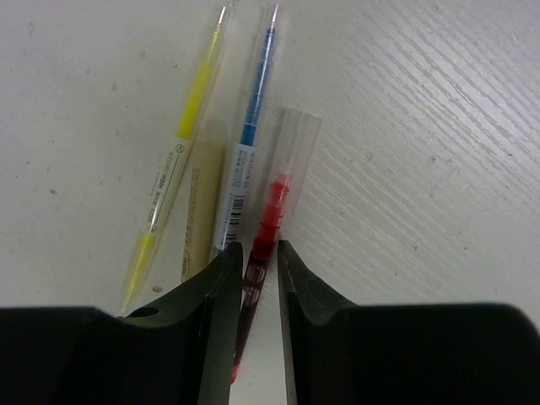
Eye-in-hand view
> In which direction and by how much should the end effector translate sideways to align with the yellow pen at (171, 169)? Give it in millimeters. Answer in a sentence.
Seen from the wrist camera, the yellow pen at (171, 169) is offset from the fingertips by 39mm to the left.
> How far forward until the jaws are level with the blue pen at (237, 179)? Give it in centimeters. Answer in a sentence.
Depth-wise, along the approach, the blue pen at (237, 179) lies in front of the fingers by 1.9cm.
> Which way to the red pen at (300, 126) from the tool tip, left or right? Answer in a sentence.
Aligning the TCP with the red pen at (300, 126) requires a shift to the right.
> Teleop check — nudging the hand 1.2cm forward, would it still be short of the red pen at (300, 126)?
yes
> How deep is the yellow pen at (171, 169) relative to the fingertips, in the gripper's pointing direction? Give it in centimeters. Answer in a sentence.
The yellow pen at (171, 169) lies ahead of the gripper tips, along the gripper axis, by 2.6cm.
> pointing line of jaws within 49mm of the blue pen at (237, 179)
yes
